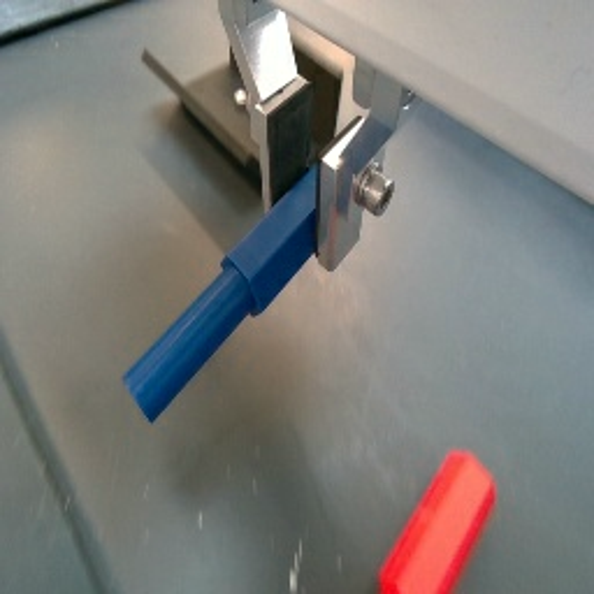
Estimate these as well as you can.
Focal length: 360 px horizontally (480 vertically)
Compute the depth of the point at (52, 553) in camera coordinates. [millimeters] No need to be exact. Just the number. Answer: 136
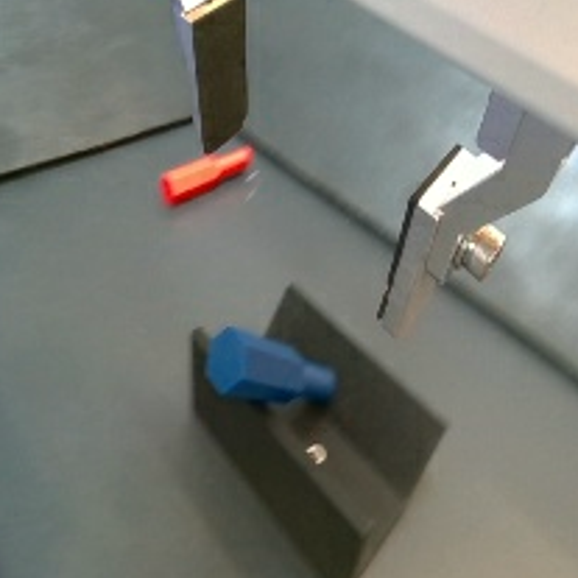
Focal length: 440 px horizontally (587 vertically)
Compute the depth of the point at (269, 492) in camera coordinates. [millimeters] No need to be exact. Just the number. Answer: 228
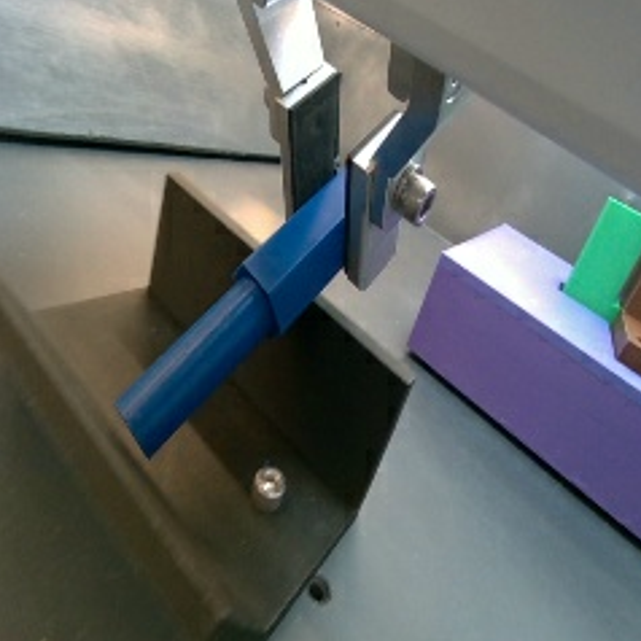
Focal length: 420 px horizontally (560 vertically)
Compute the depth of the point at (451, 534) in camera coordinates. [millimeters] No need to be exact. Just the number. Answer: 168
